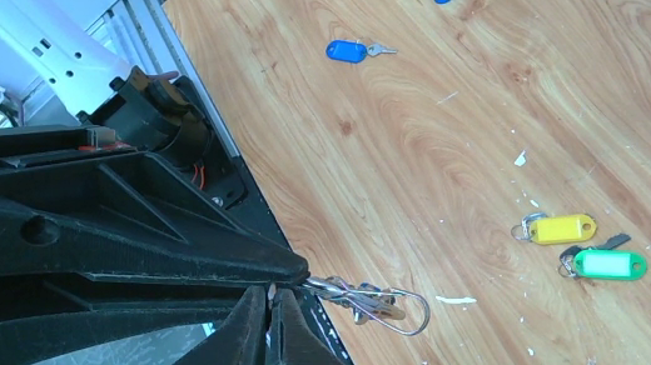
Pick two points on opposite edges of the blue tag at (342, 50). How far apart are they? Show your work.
True size ≈ 4.5 cm
Opposite edges: (327, 48), (366, 54)
Size in the image = √((366 − 327)² + (54 − 48)²) = 39 px
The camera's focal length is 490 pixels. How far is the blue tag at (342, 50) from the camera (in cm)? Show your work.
Depth = focal length × true size ÷ size in the image = 490 × 4.5 ÷ 39 = 56.5 cm
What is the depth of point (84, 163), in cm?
16.1
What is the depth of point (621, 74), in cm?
41.1
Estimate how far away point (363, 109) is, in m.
0.511
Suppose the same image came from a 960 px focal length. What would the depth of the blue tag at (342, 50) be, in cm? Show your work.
Depth = focal length × true size ÷ size in the image = 960 × 4.5 ÷ 39 = 110.8 cm
